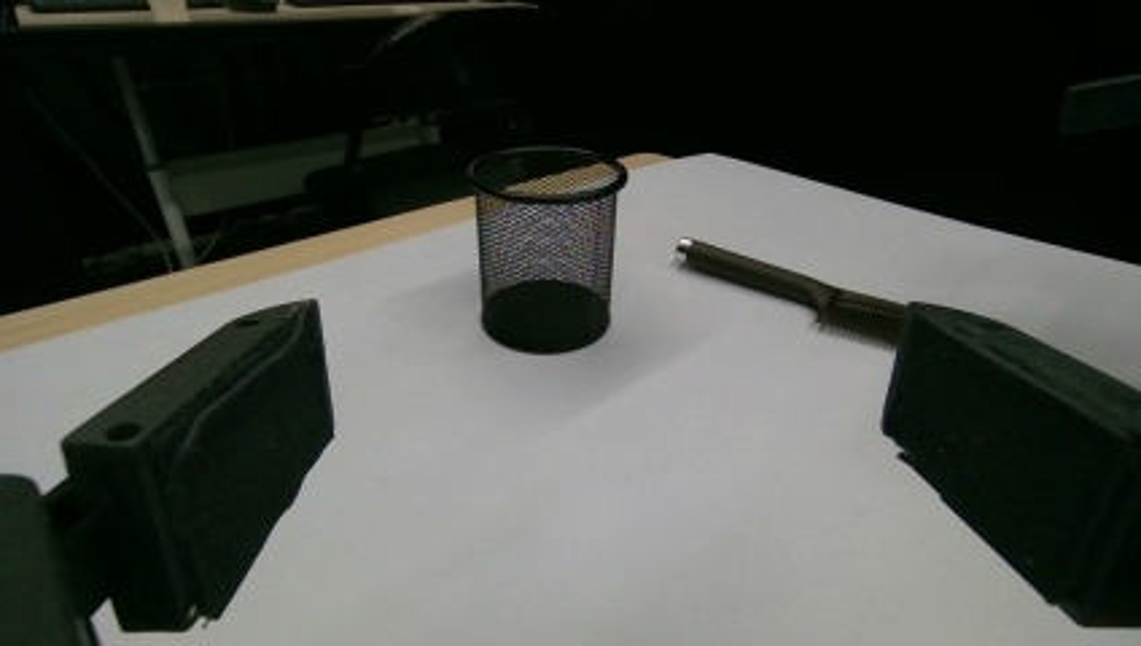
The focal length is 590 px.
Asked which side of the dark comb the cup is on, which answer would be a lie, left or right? right
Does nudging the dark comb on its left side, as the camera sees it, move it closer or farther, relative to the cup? farther
